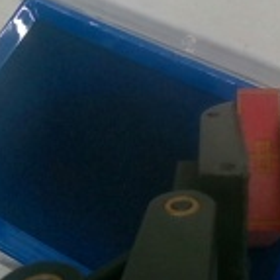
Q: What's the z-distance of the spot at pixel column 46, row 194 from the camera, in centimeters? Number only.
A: 14
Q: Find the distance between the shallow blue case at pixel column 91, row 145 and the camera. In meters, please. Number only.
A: 0.15
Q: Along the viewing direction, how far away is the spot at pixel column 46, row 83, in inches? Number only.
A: 6
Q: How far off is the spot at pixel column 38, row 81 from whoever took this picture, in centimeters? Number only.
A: 16
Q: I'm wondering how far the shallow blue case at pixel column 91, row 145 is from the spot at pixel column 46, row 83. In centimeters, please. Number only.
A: 3
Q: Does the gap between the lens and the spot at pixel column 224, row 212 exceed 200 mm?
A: no
